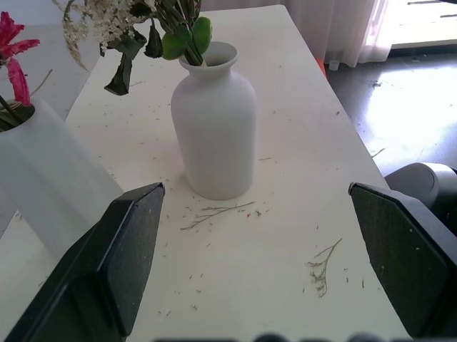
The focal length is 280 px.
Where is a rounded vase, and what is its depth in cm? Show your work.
Pixel: (214, 128)
Endpoints: (173, 120), (255, 120)
Apparent size = 255 - 173 = 82 px
Actual size ≈ 7.2 cm
Depth = focal length · actual size / apparent size = 280 · 7.2 / 82 = 24.6 cm
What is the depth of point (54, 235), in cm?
20.3
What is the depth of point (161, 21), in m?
0.19
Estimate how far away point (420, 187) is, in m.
0.39
